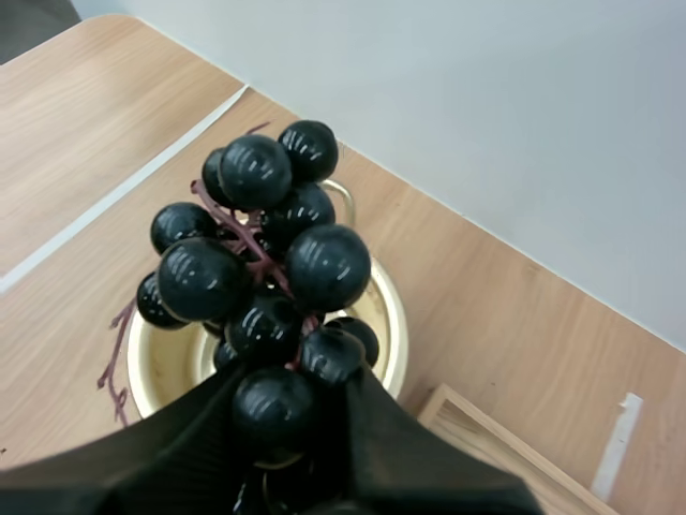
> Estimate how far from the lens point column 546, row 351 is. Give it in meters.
approx. 0.327 metres
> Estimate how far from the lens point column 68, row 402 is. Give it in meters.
approx. 0.289 metres
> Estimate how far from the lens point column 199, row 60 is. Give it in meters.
approx. 0.455 metres
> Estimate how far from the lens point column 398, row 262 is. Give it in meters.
approx. 0.356 metres
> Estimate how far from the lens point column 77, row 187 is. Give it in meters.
approx. 0.371 metres
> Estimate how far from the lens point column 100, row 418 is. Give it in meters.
approx. 0.285 metres
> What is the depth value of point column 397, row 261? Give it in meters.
approx. 0.356 metres
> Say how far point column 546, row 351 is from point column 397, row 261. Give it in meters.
approx. 0.138 metres
